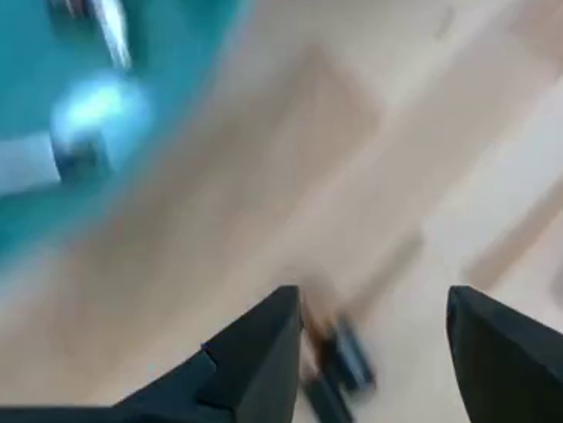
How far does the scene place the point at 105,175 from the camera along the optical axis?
195 mm

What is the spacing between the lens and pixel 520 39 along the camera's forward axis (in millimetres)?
222

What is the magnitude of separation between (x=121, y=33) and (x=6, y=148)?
0.06 m

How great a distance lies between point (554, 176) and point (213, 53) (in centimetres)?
16.0

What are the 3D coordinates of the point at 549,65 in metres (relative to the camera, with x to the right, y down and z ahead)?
(0.124, -0.068, 0.223)

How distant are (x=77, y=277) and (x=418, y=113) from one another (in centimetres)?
15.4

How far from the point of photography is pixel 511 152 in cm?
21.9

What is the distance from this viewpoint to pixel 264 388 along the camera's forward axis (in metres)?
0.07

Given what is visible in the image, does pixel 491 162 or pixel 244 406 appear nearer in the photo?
pixel 244 406

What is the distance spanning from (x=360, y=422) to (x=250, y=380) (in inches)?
6.30

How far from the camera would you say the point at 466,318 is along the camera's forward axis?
8.5 centimetres

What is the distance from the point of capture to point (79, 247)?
198mm

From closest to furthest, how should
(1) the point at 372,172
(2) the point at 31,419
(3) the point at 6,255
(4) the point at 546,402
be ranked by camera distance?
(2) the point at 31,419
(4) the point at 546,402
(3) the point at 6,255
(1) the point at 372,172

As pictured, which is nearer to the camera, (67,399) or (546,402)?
(546,402)

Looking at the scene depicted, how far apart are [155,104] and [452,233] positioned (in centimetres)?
13.5

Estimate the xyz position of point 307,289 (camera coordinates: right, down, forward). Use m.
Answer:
(0.011, 0.032, 0.206)

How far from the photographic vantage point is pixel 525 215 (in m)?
0.22

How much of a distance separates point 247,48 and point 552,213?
0.507ft

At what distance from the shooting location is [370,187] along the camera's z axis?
0.693ft

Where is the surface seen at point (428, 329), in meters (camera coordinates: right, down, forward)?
(0.064, 0.051, 0.211)

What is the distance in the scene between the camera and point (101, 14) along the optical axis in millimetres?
195

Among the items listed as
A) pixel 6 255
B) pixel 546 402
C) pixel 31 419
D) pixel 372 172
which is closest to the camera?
pixel 31 419

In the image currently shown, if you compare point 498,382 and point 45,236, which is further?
point 45,236
